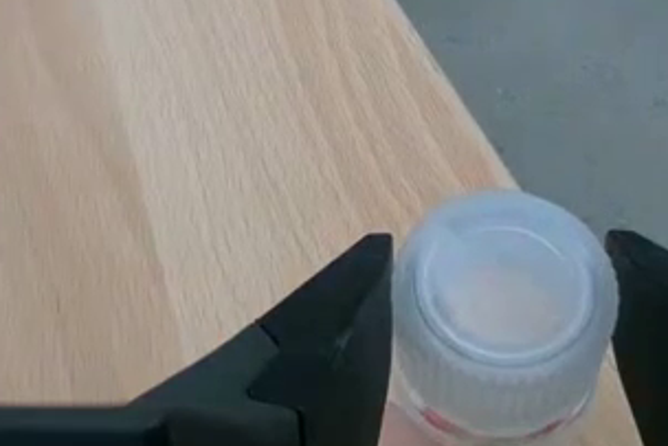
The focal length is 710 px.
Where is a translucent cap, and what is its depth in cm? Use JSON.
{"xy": [504, 275], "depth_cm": 10.2}
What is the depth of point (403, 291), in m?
0.101
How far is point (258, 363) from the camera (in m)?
0.065
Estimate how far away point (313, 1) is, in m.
0.229
